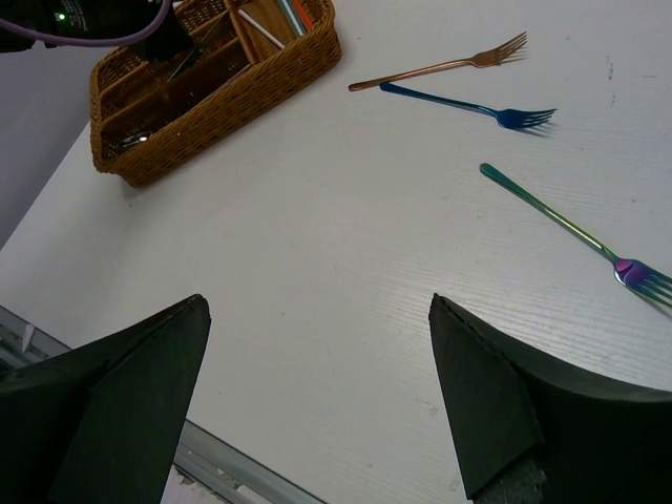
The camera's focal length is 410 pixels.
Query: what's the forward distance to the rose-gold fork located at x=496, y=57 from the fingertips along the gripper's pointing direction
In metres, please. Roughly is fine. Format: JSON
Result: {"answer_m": 0.39}
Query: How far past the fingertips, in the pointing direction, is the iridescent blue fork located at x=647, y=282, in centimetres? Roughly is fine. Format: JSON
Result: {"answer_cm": 10}
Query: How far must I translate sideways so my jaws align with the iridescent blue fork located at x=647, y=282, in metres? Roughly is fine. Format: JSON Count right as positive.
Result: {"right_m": 0.25}
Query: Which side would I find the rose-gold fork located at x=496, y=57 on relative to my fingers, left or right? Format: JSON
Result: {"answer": "right"}
